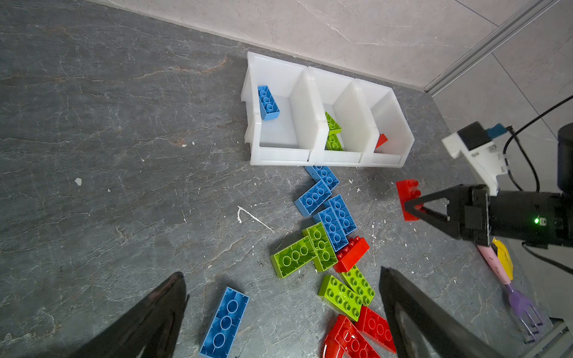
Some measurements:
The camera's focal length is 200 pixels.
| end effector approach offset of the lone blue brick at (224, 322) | 3 in |
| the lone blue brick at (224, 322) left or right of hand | Left |
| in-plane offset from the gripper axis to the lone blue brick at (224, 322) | 3 in to the left, then 7 in down |
